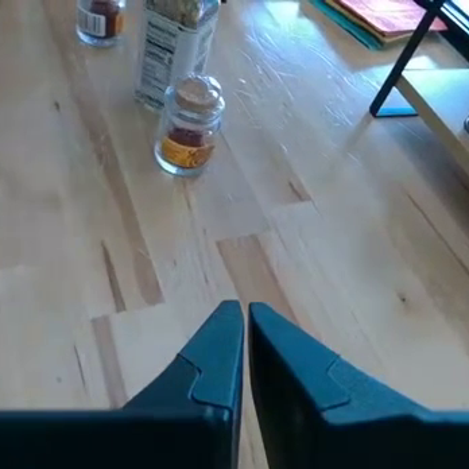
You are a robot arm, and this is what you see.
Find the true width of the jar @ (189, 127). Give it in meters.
0.038
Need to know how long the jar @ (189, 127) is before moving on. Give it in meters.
0.067
